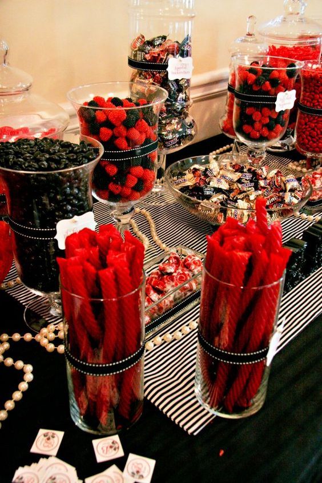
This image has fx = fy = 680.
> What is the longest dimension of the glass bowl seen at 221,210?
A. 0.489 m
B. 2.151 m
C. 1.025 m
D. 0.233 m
D
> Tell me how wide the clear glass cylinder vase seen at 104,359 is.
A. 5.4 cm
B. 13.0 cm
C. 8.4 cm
C
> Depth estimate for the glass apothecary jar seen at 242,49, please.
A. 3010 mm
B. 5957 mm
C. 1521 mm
C
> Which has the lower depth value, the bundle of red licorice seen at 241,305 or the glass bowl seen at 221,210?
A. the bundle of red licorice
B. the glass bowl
A
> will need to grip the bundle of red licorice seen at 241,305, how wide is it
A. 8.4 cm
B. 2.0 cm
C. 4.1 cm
A
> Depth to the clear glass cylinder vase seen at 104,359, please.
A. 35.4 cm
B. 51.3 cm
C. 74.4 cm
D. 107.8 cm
C
